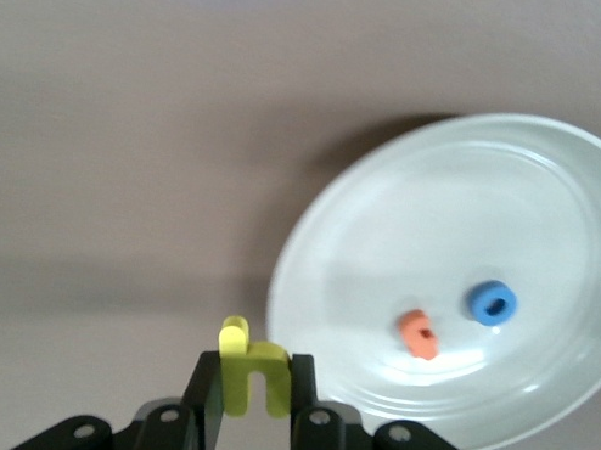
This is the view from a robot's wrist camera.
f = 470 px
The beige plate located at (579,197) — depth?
Its depth is about 9.3 inches.
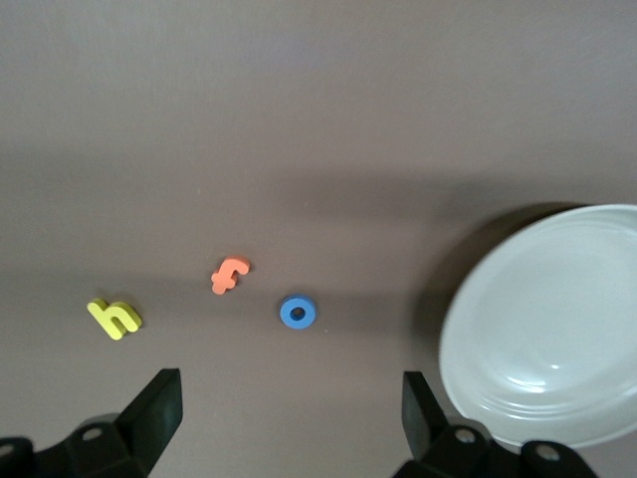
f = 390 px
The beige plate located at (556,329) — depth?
Its depth is about 11.3 inches.
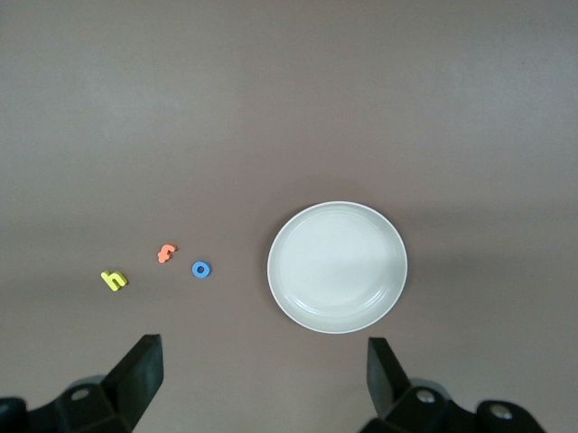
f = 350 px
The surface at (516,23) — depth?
Its depth is about 17.7 inches.
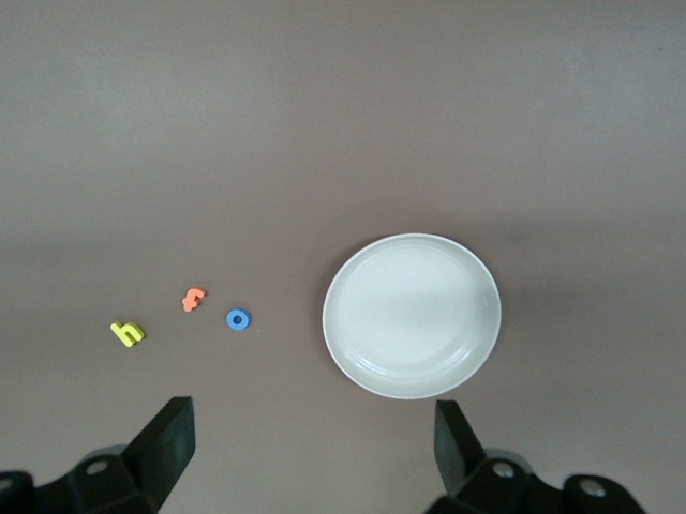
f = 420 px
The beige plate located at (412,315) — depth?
Its depth is about 18.9 inches.
